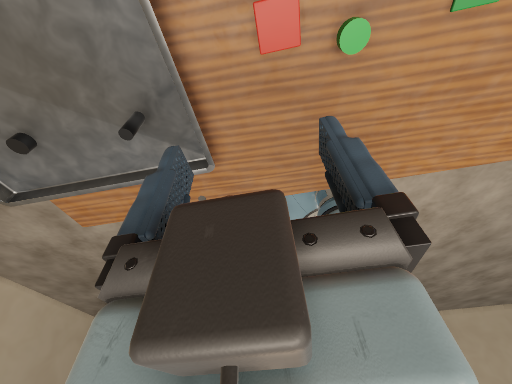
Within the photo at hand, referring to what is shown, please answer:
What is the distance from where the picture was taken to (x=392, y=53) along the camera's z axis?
0.44 metres

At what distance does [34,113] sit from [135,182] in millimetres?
251

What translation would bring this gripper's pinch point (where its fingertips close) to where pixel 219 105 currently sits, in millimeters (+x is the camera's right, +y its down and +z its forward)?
(-80, -168, 347)

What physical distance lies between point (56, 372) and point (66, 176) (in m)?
4.40

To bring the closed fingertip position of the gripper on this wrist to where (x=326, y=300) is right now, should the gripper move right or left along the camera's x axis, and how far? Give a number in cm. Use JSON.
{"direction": "right", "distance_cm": 2.1}

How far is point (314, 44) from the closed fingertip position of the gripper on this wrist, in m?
0.39

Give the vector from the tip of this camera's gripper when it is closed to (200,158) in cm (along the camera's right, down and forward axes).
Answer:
(-14.8, -6.1, 44.2)

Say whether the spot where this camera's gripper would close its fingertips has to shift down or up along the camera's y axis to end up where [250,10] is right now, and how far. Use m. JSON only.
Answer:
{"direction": "up", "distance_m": 0.291}

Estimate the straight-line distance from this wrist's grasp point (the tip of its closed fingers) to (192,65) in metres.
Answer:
0.39

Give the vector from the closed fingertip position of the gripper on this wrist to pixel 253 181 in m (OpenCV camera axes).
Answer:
(-0.004, -0.001, 0.514)

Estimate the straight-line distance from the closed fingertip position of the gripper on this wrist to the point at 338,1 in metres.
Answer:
0.41

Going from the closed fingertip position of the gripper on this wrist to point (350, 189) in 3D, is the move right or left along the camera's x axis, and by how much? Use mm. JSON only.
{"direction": "right", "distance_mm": 45}

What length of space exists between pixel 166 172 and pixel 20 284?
435.9 cm

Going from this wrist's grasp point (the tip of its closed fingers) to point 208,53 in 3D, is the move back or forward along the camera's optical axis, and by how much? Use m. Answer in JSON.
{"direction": "forward", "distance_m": 0.274}

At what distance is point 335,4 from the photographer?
38.5 centimetres

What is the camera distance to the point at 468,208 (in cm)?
217.3

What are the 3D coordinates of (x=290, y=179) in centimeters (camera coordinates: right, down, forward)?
(10.6, -3.8, 67.0)

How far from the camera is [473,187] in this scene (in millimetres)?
1964

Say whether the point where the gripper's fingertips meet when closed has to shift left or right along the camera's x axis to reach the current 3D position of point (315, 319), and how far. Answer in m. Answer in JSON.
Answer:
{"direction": "right", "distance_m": 0.018}

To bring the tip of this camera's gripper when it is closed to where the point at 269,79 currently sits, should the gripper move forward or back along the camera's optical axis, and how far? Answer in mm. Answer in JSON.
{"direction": "forward", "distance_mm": 312}
